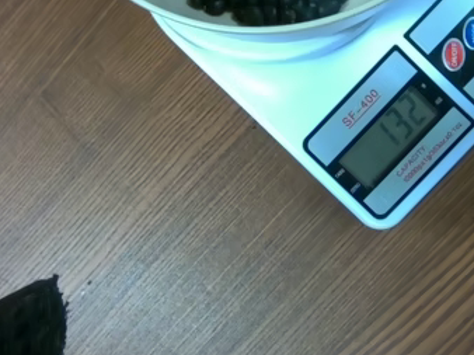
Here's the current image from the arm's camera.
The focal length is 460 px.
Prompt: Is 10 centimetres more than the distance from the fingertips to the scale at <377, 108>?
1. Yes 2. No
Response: 2. No

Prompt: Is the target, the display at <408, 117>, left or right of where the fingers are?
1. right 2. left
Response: 1. right

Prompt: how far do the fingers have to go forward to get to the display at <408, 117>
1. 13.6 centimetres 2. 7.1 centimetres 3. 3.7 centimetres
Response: 1. 13.6 centimetres

